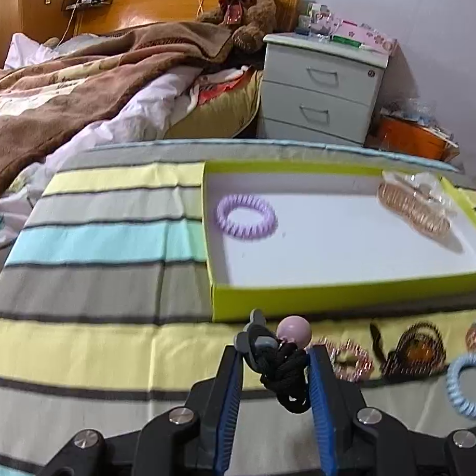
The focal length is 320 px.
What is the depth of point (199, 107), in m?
0.781
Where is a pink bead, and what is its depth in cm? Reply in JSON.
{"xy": [294, 328], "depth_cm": 13.2}
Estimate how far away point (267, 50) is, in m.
0.852
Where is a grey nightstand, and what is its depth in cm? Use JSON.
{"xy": [320, 90], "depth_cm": 90.2}
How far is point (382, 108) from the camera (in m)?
1.171
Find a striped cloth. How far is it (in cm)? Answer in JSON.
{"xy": [97, 333], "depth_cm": 18.2}
